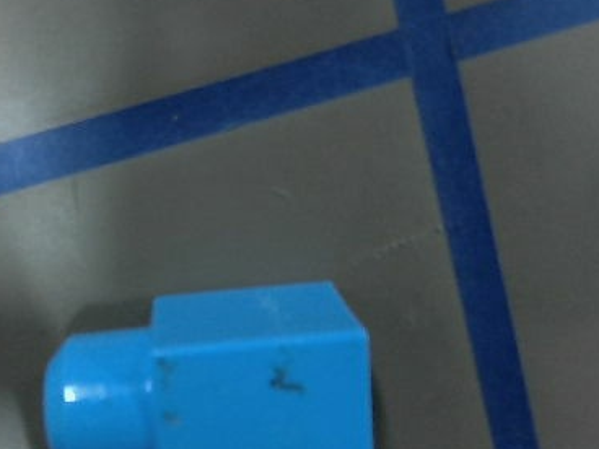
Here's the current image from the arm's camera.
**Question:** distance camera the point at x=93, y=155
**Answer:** 6.0 inches

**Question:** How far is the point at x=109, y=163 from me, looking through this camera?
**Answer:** 6.0 inches

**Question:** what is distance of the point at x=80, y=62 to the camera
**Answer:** 5.8 inches

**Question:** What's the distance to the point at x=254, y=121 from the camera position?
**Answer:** 6.1 inches

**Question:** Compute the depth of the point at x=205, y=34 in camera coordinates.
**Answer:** 5.9 inches

